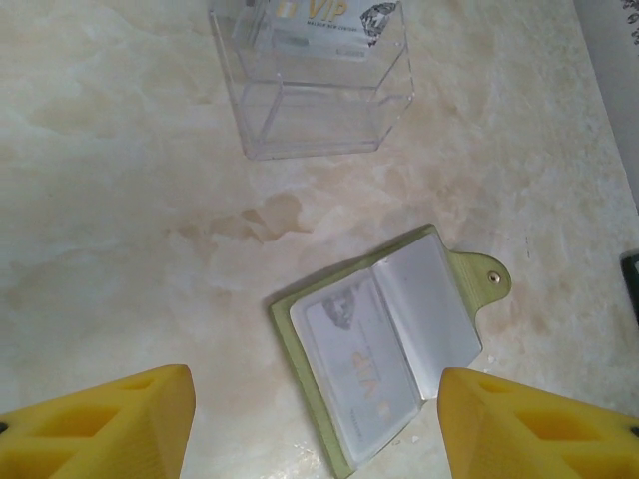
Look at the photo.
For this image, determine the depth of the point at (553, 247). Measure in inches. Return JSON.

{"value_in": 15.8}

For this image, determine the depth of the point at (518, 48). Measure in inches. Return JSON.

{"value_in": 17.8}

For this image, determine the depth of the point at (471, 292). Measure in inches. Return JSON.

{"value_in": 11.8}

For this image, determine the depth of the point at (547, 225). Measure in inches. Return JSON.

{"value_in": 16.0}

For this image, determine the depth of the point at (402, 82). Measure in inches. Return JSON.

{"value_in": 12.6}

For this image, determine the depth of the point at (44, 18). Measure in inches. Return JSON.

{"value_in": 7.2}

